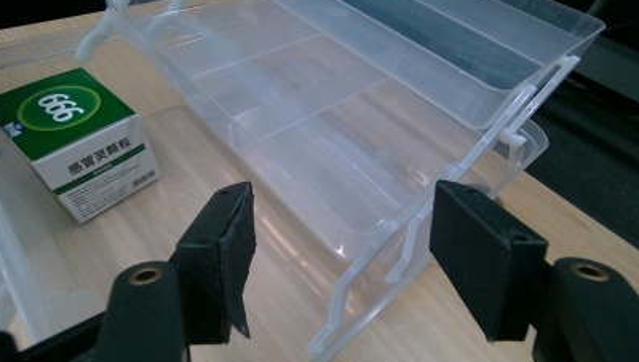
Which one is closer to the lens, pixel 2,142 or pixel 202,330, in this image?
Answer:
Pixel 202,330.
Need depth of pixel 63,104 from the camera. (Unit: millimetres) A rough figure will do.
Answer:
268 millimetres.
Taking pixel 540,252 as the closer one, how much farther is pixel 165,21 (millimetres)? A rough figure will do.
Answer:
235 millimetres.
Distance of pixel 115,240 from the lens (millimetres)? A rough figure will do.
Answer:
281 millimetres.
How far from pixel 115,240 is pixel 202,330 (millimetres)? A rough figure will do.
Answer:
254 millimetres.
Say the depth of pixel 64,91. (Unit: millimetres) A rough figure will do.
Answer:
277 millimetres.
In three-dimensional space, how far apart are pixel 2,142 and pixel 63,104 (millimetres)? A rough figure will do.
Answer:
124 millimetres.
